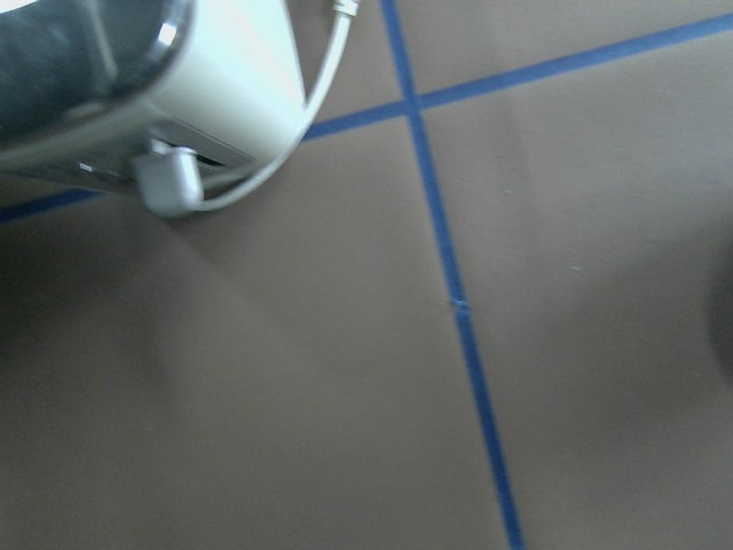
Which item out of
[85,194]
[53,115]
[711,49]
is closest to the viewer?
[53,115]

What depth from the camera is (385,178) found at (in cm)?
35.1

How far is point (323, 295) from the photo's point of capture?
0.360 metres

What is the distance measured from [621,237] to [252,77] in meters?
0.239

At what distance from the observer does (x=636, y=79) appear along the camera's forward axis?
1.078ft

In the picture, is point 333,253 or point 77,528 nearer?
point 333,253

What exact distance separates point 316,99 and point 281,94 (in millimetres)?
65

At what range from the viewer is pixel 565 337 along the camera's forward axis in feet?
1.117

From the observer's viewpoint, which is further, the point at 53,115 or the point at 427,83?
the point at 427,83

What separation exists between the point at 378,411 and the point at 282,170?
0.175 m

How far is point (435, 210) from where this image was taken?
348 millimetres

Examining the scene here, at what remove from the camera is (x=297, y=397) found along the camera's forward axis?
0.365 metres

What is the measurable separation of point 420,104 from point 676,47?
159mm

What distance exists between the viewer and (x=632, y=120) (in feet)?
1.082

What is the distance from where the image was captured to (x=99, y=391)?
0.384 metres

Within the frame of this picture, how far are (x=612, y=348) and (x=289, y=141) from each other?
0.241 metres

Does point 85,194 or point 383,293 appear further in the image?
point 85,194

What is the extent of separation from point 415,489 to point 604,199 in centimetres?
22.5

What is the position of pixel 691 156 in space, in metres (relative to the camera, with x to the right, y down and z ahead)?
(0.199, -0.075, 0.326)

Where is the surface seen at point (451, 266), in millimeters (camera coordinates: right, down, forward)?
(55, -8, 348)

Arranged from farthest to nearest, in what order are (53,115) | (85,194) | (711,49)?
(85,194), (711,49), (53,115)

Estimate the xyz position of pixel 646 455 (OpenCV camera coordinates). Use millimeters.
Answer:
(177, 112, 337)

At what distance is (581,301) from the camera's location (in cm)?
33.8
